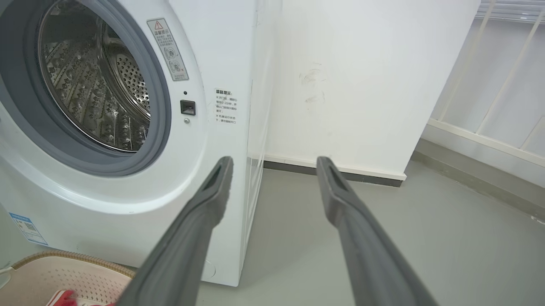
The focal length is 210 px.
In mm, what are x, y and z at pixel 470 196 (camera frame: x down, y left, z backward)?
(229, -996, -1009)

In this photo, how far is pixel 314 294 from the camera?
1.829ft

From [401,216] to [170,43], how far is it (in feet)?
3.189

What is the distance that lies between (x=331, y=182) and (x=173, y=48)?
11.82 inches

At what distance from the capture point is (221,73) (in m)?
0.280

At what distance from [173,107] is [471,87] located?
1593mm

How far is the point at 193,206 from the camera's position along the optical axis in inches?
3.10

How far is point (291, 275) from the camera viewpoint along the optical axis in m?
0.600

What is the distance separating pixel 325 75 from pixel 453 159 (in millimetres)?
1016

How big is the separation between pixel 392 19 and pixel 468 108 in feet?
3.013

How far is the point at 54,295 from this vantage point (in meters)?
0.443

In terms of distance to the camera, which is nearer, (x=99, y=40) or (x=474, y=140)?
(x=99, y=40)

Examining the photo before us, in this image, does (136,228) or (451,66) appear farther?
(451,66)

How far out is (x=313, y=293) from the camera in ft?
1.834

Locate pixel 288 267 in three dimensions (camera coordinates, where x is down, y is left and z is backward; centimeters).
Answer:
(34.9, -5.0, -62.1)

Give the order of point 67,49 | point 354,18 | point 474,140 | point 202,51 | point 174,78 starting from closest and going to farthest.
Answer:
point 202,51
point 174,78
point 67,49
point 354,18
point 474,140

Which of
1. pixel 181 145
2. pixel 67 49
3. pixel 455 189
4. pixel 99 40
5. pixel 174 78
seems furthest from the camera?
pixel 455 189

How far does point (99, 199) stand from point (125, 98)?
1.335 ft

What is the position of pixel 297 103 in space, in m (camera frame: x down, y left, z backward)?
(-0.207, -0.113, -0.910)

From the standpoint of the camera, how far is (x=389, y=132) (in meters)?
0.912

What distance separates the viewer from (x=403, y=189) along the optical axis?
39.94 inches

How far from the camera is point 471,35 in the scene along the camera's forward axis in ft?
3.548

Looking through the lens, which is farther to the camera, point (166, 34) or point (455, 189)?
point (455, 189)
